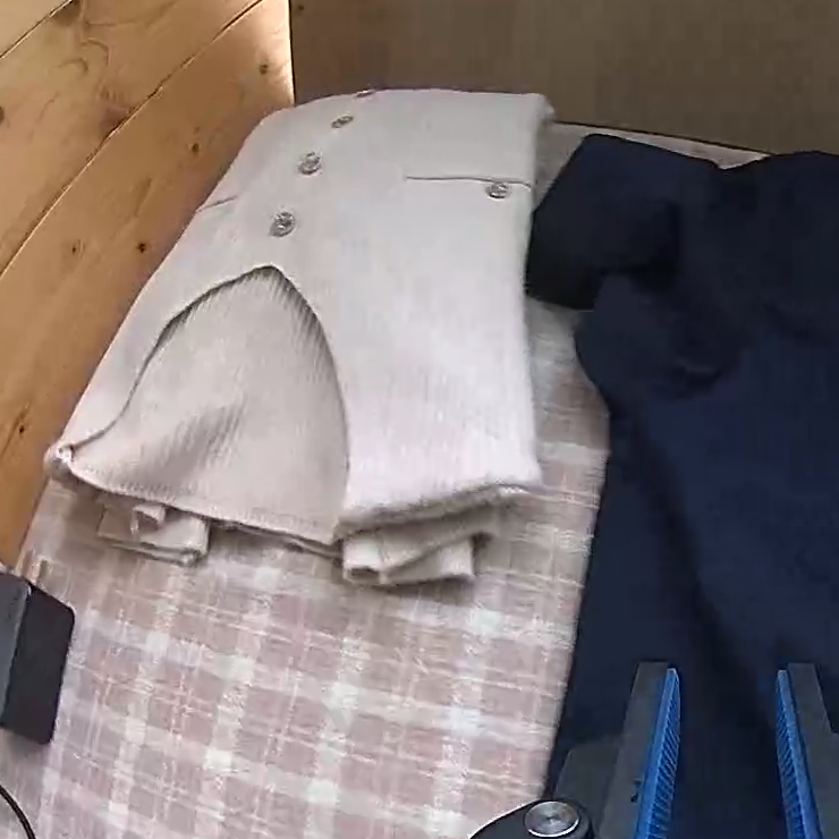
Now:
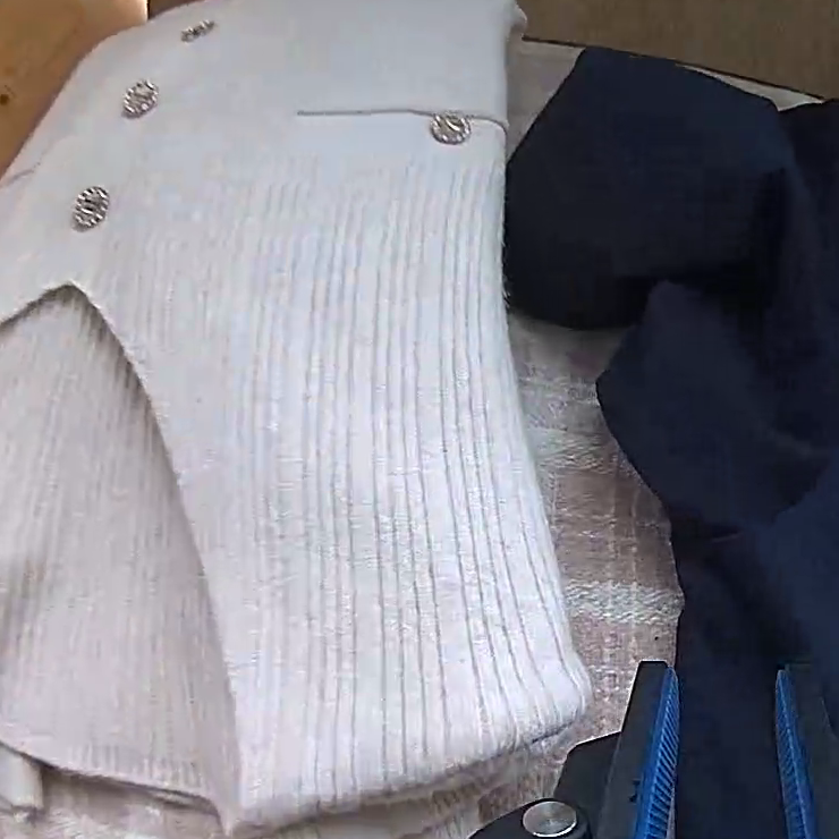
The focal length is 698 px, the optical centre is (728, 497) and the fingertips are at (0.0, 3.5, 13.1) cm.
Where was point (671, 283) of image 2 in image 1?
[617, 274]
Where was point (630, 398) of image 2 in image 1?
[590, 340]
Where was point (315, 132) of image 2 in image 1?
[418, 189]
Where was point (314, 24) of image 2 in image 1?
[416, 119]
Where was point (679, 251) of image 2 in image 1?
[628, 259]
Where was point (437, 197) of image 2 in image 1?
[489, 231]
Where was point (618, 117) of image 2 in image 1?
[596, 179]
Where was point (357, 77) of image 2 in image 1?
[443, 155]
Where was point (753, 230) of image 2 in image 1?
[675, 245]
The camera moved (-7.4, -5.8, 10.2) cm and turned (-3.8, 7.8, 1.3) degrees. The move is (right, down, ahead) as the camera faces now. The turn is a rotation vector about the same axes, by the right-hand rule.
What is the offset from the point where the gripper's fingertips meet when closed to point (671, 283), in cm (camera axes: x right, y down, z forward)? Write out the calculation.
Match in image 1: (617, 274)
Lens distortion: small
With the camera's turn undone = (617, 274) rotated by (3.8, -7.8, -1.3) degrees = (507, 217)
Disparity in x = 507 - 671 = -164 px
Pixels from centre = 507 - 728 = -221 px
Depth = (focal length * move right - pixels from centre * move ahead) / disparity = (698 * (-7.4) - (-221) * 10.2) / (-164) = (-5165.2 - (-2254.2)) / (-164) = -2911 / (-164) = 17.8 cm
Right of the camera ~ -1.5 cm
Down from the camera ~ -5.6 cm
From the fingertips = (right, down, depth) - fingertips = (-1.5, -5.6, 17.8) - (0.0, 3.5, 13.1) = (-1.5, -9.1, 4.7) cm
Between the fingers? no
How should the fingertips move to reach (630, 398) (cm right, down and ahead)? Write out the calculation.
Match in image 1: (590, 340)
Lens distortion: small
With the camera's turn undone = (590, 340) rotated by (3.8, -7.8, -1.3) degrees = (480, 288)
Disparity in x = 480 - 630 = -150 px
Pixels from centre = 480 - 728 = -248 px
Depth = (focal length * move right - pixels from centre * move ahead) / disparity = (698 * (-7.4) - (-248) * 10.2) / (-150) = (-5165.2 - (-2529.6)) / (-150) = -2635.6 / (-150) = 17.6 cm
Right of the camera = (x - centre x) * depth / focal length = (630 - 728) * 17.6 / 698 = -2.5 cm
Down from the camera = (y - centre y) * depth / focal length = (398 - 497) * 17.6 / 698 = -2.5 cm
From the fingertips = (right, down, depth) - fingertips = (-2.5, -2.5, 17.6) - (0.0, 3.5, 13.1) = (-2.5, -6.0, 4.5) cm
Between the fingers? no
